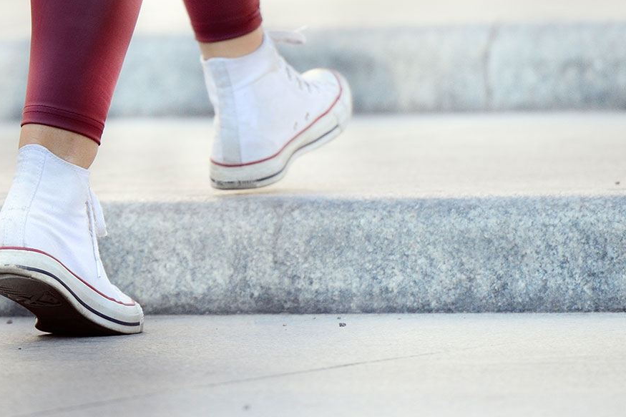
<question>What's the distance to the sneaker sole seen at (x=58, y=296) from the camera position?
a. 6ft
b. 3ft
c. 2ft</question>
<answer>a</answer>
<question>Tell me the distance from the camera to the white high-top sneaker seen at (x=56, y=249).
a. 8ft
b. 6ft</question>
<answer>b</answer>
